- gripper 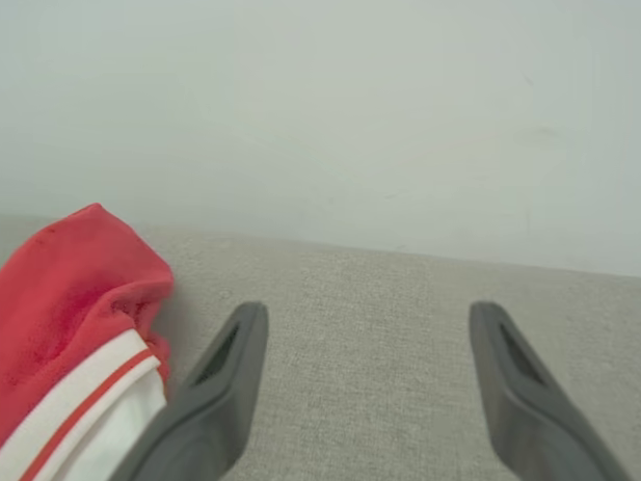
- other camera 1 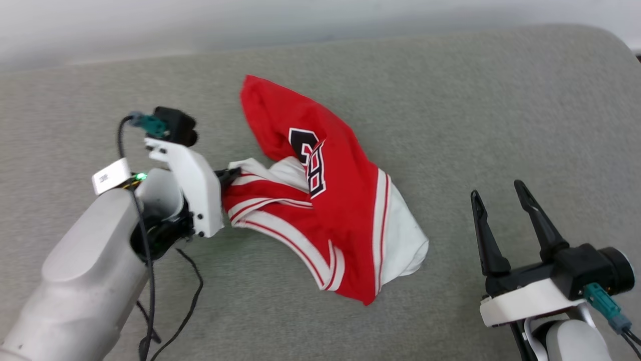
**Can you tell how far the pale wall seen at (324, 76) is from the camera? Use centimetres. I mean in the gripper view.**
56.6 cm

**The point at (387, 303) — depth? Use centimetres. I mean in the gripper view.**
34.1 cm

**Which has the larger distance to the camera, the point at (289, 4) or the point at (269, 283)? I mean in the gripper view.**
the point at (289, 4)

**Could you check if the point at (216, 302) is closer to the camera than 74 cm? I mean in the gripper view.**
yes

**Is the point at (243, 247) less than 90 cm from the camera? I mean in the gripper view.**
yes

